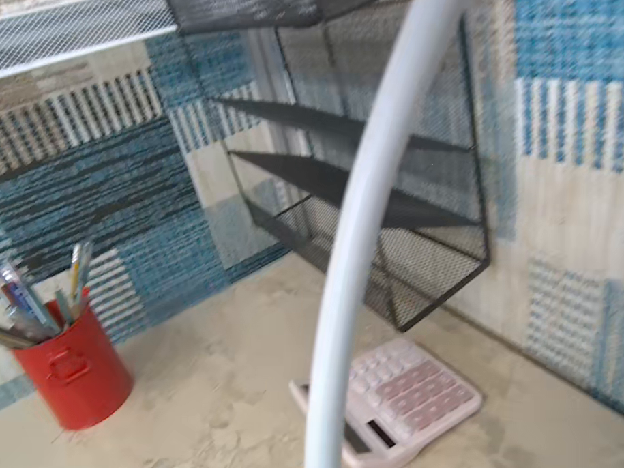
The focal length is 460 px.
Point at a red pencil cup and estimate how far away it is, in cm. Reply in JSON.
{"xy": [75, 368], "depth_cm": 50.3}
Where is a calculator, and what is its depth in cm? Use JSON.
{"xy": [406, 396], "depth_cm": 43.0}
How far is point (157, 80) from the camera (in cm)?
64.5
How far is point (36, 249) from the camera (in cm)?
63.2
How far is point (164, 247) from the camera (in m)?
0.722
